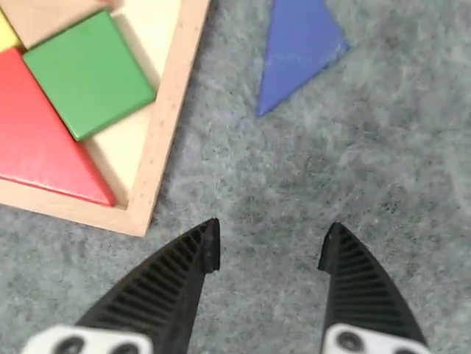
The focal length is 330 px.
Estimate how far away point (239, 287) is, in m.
0.159
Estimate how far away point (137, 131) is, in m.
0.144
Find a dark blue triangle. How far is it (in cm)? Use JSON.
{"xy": [299, 43], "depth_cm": 14.2}
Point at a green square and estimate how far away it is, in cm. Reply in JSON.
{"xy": [88, 74], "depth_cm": 13.0}
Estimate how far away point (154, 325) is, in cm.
8.1
